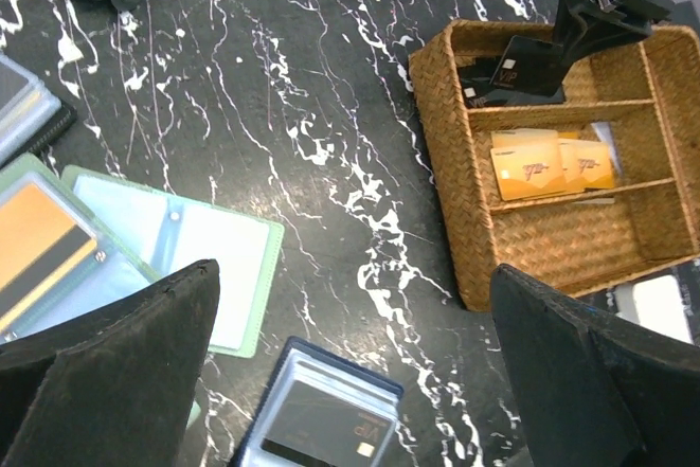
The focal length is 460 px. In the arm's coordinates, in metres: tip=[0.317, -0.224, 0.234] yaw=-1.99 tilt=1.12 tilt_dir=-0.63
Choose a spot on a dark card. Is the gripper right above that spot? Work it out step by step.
Dark card: pixel (323, 434)
Going straight down, the gripper lands at: (248, 293)
Error right in the image ≈ 0.056 m
Error up in the image ≈ -0.101 m
Image right, in the arm's axes = (cos(yaw), sin(yaw)) = (cos(-1.99), sin(-1.99)) = (-0.407, -0.913)
Image up, in the arm's axes = (-sin(yaw), cos(yaw)) = (0.913, -0.407)
Move = error right × image right + error up × image up = 0.056 × (-0.407, -0.913) + (-0.101) × (0.913, -0.407) = (-0.115, -0.010) m
Goal = tip + move = (0.317, -0.224) + (-0.115, -0.010) = (0.202, -0.234) m
Distance to move = √((-0.115)² + (-0.010)²) = 0.115 m
Lined up (within 0.02 m)? 0.115 ≥ 0.02, so no
